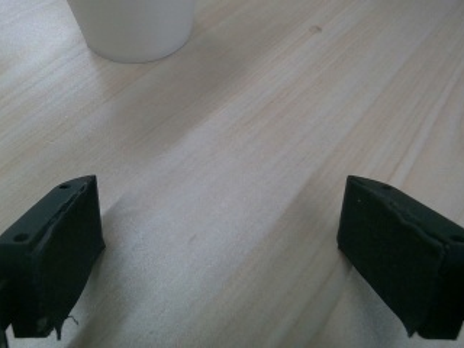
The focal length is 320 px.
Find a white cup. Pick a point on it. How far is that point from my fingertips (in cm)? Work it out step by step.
Where the fingertips would meet: at (215, 195), depth ≈ 11.4 cm
White cup: at (135, 31), depth ≈ 12.9 cm
Forward = object depth - fingertip depth = 12.9 - 11.4 = 1.5 cm
Right of the fingertips ≈ -3.1 cm
Down from the fingertips ≈ -6.6 cm
Straight-line distance = √(forward² + right² + down²) = √(1.5² + (-3.1)² + (-6.6)²) = 7.4 cm
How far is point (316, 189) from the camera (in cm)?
11.2
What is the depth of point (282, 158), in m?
0.12
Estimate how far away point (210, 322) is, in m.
0.09
